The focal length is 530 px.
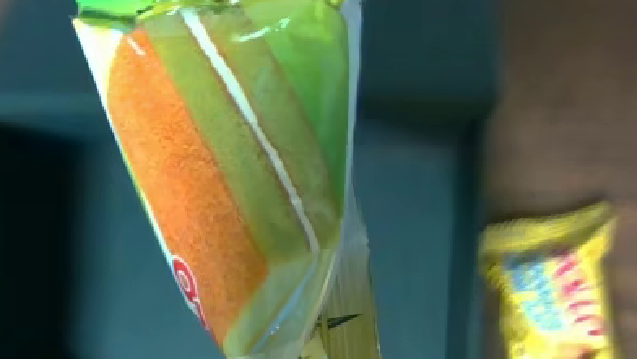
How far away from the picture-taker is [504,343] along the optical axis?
0.771ft

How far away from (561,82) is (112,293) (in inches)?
9.16

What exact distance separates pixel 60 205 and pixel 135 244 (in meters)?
0.043

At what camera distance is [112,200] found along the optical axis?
10.32 inches

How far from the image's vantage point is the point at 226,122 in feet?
0.245

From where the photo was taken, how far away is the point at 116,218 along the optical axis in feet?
0.858

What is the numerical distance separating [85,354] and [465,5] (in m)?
0.251

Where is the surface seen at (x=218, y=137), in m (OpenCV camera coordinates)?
(-0.014, -0.006, 0.074)

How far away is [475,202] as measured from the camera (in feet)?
0.748

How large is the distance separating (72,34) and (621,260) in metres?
0.243

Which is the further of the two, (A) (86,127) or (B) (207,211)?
(A) (86,127)

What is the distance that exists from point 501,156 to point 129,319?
0.194 m

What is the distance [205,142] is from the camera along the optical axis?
0.075 m

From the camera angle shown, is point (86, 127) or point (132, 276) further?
point (132, 276)

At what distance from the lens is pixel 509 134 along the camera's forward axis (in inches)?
9.53

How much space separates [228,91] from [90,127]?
7.03 inches

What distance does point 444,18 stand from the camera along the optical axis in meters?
0.246

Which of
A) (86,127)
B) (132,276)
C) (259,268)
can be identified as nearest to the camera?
(259,268)

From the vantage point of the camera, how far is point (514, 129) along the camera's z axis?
242 mm

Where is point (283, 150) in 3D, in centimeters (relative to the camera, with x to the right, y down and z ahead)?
(-0.5, -0.4, 7.5)

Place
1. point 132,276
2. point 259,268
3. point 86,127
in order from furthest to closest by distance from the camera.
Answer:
point 132,276
point 86,127
point 259,268

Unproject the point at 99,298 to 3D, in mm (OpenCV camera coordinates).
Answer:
(-113, 61, 260)

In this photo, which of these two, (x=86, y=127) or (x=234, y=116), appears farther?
(x=86, y=127)
